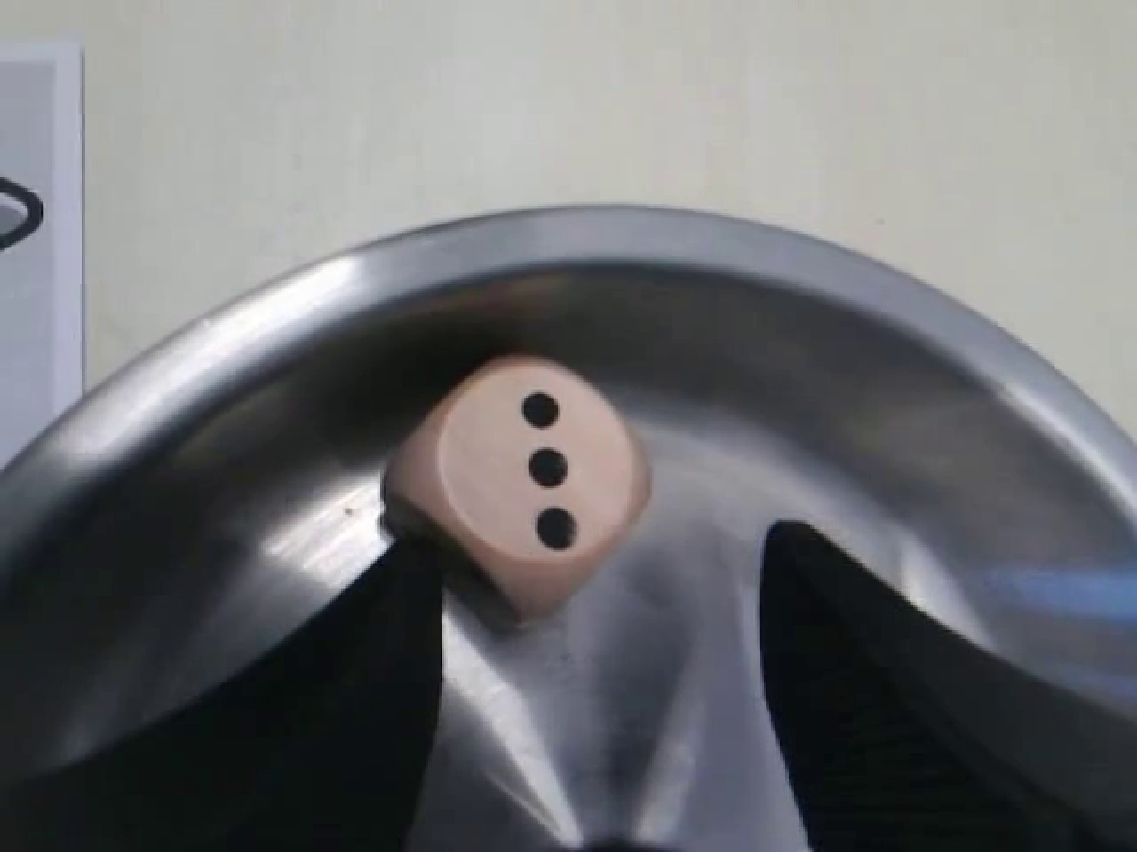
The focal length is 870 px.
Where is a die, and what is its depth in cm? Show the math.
Pixel: (516, 481)
Edges: (432, 412), (608, 553)
Size in the image = sqrt((608 - 432)^2 + (553 - 412)^2) = 226 px
Real size ≈ 3.0 cm
Depth = focal length * real size / size in the image = 870 * 3.0 / 226 = 11.5 cm
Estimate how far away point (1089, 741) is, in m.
0.07
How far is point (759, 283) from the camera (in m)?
0.12
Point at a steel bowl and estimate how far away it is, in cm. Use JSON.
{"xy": [713, 283], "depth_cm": 11.9}
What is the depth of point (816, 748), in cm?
9.8
